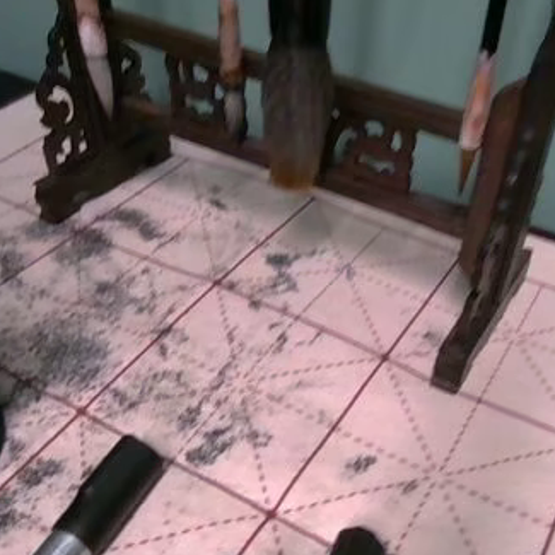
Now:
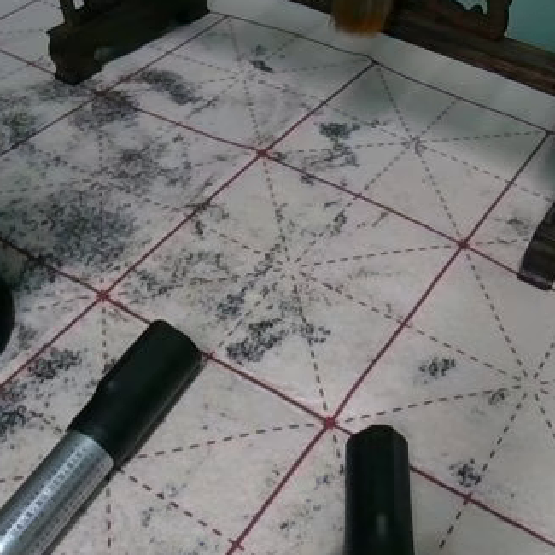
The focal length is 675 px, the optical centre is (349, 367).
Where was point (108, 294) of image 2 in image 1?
[86, 410]
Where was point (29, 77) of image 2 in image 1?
[17, 218]
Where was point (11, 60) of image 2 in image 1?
[1, 204]
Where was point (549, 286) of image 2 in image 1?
[456, 390]
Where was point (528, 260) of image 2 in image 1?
[438, 369]
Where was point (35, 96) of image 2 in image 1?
[22, 235]
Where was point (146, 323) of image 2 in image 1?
[117, 435]
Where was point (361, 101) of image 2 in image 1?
[301, 233]
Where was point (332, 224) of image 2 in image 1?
[274, 344]
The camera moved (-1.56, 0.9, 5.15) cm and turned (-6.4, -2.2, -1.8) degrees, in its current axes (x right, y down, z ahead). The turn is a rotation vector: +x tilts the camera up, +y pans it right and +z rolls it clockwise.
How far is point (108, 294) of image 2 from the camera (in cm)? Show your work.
Match in image 1: (86, 410)
Lens distortion: small
Without the rotation = (86, 410) rotated by (6.4, 2.2, 1.8) degrees = (115, 327)
Parallax in y = 327 - 294 = 33 px
Pixels from centre = 327 - 367 = -40 px
Depth = (focal length * move down - pixels from centre * move ahead) / parallax = (675 * 0.9 - (-40) * 5.15) / 33 = (607.5 - (-206)) / 33 = 813.5 / 33 = 24.7 cm
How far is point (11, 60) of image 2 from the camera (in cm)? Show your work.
Match in image 1: (1, 204)
Lens distortion: small
Without the rotation = (1, 204) rotated by (6.4, 2.2, 1.8) degrees = (28, 115)
Parallax in y = 115 - 60 = 55 px
Pixels from centre = 115 - 367 = -252 px
Depth = (focal length * move down - pixels from centre * move ahead) / parallax = (675 * 0.9 - (-252) * 5.15) / 55 = (607.5 - (-1297.8)) / 55 = 1905.3 / 55 = 34.6 cm
